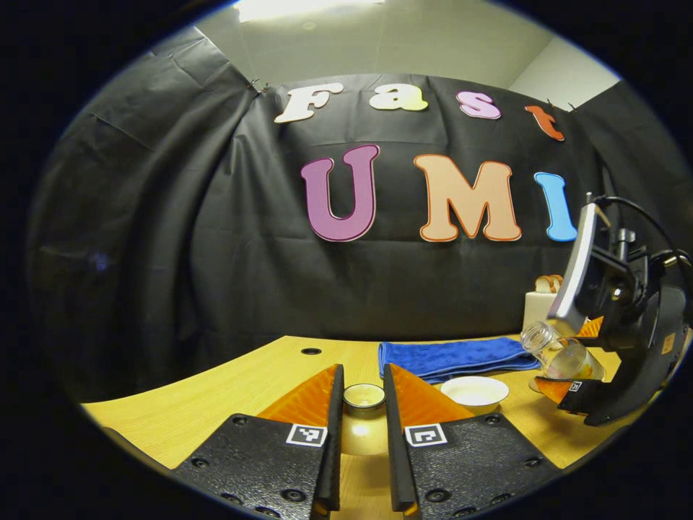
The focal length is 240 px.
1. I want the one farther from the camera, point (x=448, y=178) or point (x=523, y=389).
I think point (x=448, y=178).
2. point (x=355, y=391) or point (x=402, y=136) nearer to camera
Point (x=355, y=391) is nearer the lens.
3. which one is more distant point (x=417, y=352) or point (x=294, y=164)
I think point (x=294, y=164).
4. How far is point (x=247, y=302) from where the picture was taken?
Approximately 27.1 in.
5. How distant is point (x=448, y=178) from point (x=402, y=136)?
Looks like 9.9 in.
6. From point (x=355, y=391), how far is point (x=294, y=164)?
~32.2 in
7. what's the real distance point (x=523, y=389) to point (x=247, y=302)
Around 29.9 in, point to point.
